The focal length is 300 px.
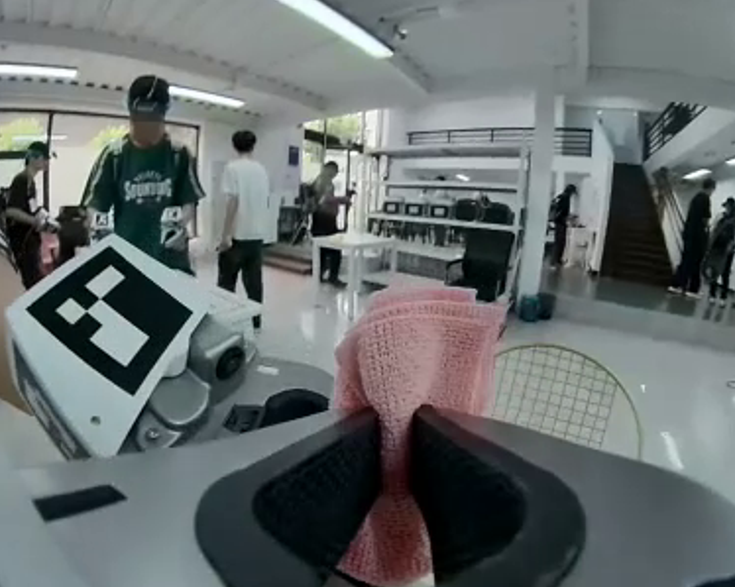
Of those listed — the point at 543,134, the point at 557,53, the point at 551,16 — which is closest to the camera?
the point at 551,16

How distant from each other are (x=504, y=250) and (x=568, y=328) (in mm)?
1149

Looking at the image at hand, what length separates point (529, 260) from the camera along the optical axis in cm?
302.5

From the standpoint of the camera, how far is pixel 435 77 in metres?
3.089

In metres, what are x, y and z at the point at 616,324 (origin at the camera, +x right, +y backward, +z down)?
(2.688, -2.611, 0.408)

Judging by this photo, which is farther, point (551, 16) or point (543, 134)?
point (543, 134)

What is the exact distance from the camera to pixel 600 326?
2.700 m

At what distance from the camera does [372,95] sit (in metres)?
3.640

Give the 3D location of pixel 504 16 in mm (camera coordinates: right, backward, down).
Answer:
(1074, -1668, -2264)

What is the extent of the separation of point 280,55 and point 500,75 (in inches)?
100.36

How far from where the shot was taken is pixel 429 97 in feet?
10.660

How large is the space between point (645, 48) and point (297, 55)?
11.654ft

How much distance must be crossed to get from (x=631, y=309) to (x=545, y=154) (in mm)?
1961

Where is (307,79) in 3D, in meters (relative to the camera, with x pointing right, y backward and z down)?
(-0.864, -3.361, -2.816)

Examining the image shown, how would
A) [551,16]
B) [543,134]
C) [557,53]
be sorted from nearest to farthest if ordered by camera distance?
[551,16] → [557,53] → [543,134]

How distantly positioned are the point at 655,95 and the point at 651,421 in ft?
10.030

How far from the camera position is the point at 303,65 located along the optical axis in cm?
297.3

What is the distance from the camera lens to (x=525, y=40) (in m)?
1.926

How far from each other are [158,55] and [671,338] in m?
6.313

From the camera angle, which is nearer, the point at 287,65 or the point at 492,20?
the point at 492,20

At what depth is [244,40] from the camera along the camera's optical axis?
2.333 meters

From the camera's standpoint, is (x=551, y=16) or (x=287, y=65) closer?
(x=551, y=16)

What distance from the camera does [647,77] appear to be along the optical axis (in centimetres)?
174.3
